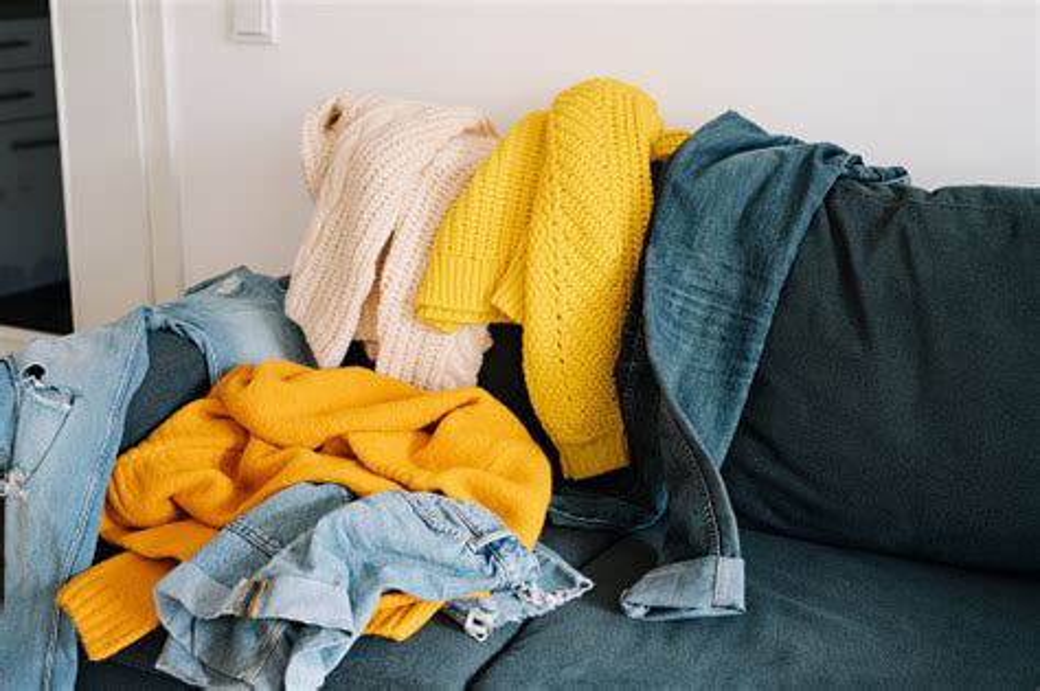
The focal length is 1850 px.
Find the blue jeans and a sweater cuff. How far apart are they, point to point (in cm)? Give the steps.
Blue jeans: pixel (707, 345), depth ≈ 216.5 cm
Sweater cuff: pixel (112, 602), depth ≈ 197.9 cm
Gap in the image plane ≈ 71.1 cm
Depth gap = 216.5 - 197.9 = 18.6 cm
Straight-line distance = √(gap in the image plane² + depth gap²) = √(71.1² + 18.6²) = 73.5 cm
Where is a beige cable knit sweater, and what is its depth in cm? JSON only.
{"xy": [385, 233], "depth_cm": 228.7}
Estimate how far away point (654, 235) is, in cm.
218.5
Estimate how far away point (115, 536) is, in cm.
208.9
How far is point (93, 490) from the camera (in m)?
2.056
